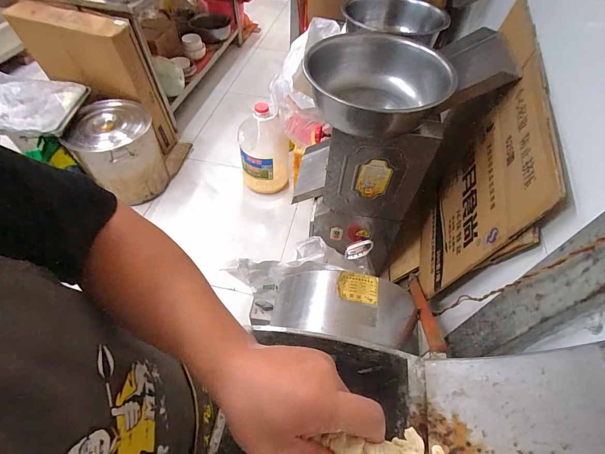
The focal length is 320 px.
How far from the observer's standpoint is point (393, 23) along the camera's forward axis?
3.695 ft

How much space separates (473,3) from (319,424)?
59.17 inches

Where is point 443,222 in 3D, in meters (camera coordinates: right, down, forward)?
(0.456, -0.016, 1.026)

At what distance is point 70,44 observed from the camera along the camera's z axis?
4.575 feet

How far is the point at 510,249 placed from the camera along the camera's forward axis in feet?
2.223

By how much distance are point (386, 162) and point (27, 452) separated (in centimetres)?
93.0

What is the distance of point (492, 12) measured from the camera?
3.816 feet

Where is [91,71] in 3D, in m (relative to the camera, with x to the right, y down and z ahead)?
(-1.001, -0.736, 1.502)

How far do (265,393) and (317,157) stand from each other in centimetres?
126.2

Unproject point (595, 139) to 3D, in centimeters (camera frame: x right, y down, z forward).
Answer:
(101.2, -30.1, 109.5)

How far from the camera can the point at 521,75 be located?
0.785 m

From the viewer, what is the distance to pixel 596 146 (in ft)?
3.634

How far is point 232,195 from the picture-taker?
1851mm

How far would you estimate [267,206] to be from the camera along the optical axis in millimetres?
1845

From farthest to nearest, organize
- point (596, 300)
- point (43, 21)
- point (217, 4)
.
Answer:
point (217, 4), point (43, 21), point (596, 300)

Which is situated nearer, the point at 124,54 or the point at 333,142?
the point at 333,142

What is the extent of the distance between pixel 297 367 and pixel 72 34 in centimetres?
174.0

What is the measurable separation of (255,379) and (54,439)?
0.128 m

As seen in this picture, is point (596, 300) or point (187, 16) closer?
point (596, 300)

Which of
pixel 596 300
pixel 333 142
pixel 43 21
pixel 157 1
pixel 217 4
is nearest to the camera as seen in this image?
pixel 596 300

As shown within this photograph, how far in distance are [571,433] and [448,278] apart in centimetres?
51.7

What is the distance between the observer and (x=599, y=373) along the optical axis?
0.399 metres

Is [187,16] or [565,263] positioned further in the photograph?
[187,16]
